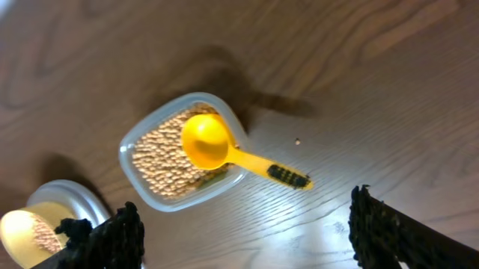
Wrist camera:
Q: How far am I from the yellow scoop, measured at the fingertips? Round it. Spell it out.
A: twenty centimetres
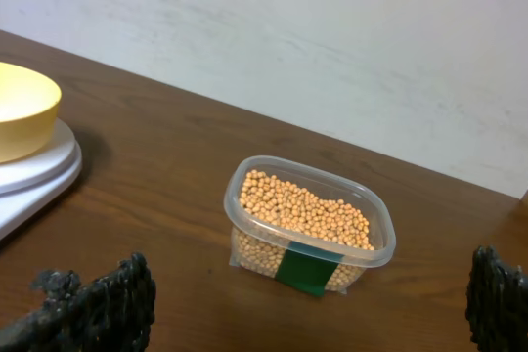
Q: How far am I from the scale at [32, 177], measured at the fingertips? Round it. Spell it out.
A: twenty-eight centimetres
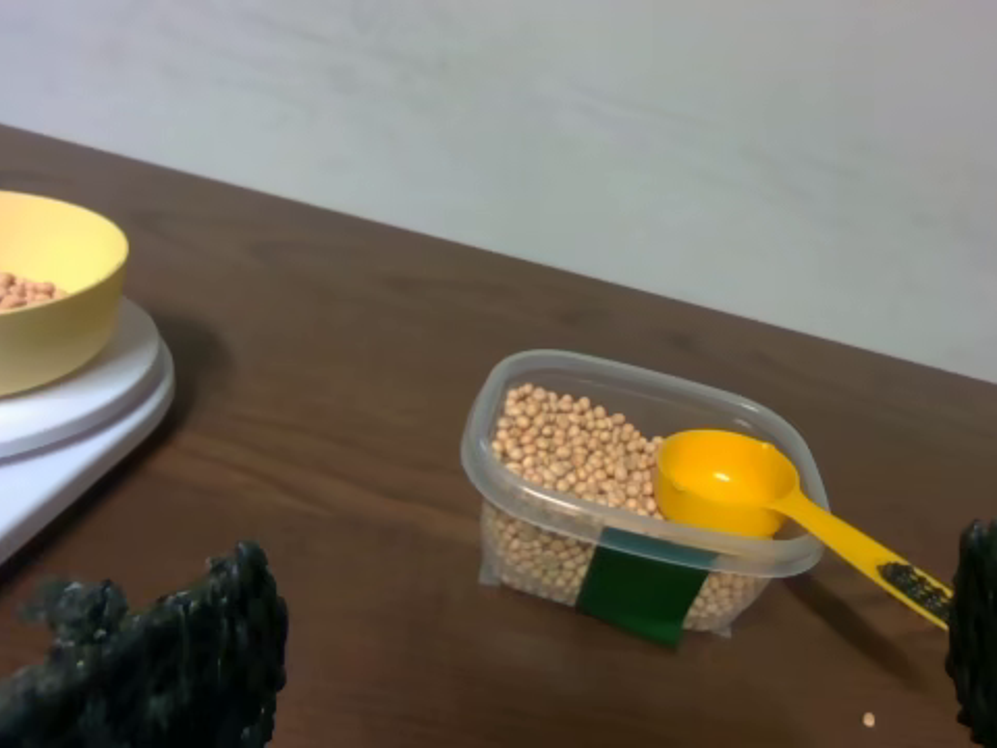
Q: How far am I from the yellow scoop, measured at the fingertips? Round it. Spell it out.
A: twenty-three centimetres
